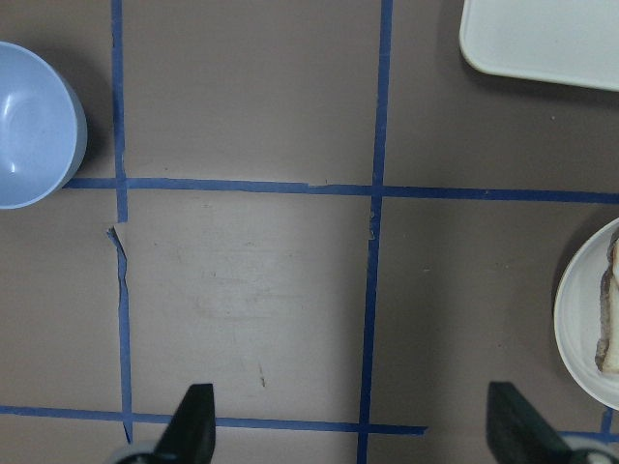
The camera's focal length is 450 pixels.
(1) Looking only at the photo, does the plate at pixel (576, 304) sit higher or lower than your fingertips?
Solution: Higher
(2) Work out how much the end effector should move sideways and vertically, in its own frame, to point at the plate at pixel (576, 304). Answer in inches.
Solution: 9.4 in right; 1.5 in down
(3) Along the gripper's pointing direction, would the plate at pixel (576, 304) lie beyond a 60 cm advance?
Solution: No
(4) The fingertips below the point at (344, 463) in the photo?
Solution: No
